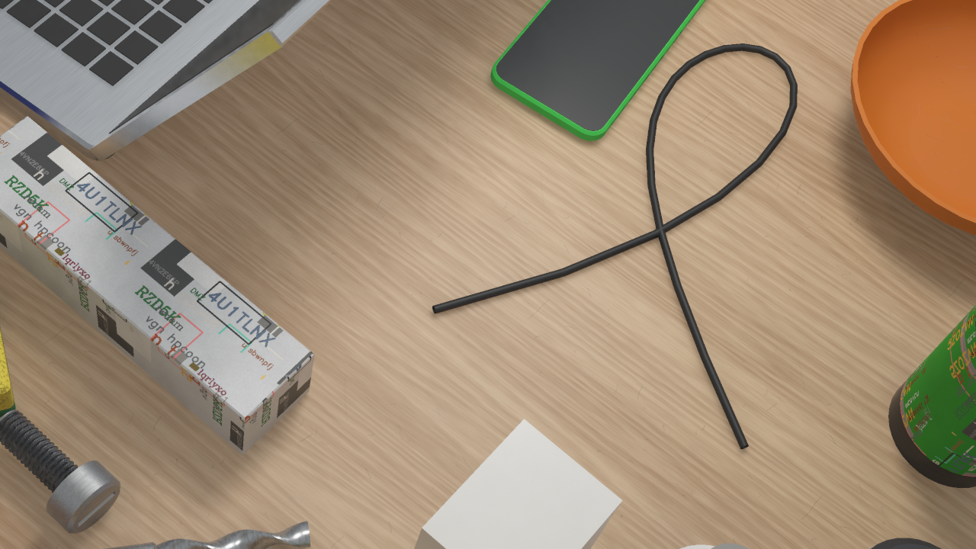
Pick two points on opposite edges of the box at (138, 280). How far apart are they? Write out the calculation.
True span: about 5.7 cm
Edges: (97, 329), (175, 239)
Span in the image = sqrt((175 - 97)^2 + (329 - 239)^2) = 119 px
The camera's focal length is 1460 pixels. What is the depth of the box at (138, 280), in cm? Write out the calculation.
Depth = focal length * true span / span in the image = 1460 * 5.7 / 119 = 69.9 cm
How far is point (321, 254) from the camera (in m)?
0.742
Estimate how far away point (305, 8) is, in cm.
57.8
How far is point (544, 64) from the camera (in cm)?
82.0
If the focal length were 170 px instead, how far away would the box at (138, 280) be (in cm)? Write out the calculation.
Depth = focal length * true span / span in the image = 170 * 5.7 / 119 = 8.1 cm
